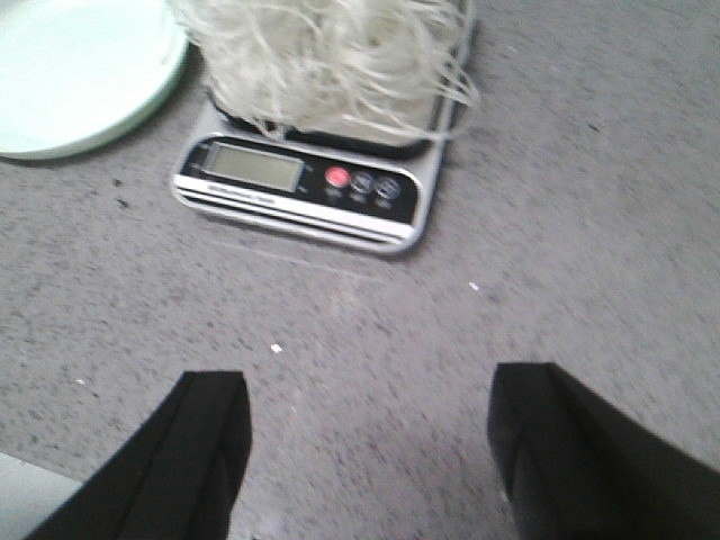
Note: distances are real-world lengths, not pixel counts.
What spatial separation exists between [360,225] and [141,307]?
131 millimetres

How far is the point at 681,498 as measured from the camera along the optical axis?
0.067 m

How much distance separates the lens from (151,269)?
0.321 m

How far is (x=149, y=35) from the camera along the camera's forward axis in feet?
1.312

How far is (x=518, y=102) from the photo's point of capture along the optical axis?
364 millimetres

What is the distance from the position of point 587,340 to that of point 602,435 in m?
0.225

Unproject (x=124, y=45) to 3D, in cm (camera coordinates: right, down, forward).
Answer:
(-16.5, -15.1, 39.8)

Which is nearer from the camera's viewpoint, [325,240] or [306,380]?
[306,380]

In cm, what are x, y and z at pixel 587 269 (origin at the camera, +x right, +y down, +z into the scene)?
(12.8, 0.7, 30.7)

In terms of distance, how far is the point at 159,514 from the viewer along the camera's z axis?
7.4 centimetres

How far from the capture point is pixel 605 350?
0.286 meters

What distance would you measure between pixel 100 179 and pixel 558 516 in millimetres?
346

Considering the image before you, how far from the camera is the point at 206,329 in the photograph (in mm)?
303

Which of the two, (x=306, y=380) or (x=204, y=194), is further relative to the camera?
(x=204, y=194)

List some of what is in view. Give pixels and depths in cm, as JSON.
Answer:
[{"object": "scale", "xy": [304, 187], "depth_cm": 31.6}]

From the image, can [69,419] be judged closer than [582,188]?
Yes

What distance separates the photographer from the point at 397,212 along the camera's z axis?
305mm

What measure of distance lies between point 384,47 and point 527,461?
272mm
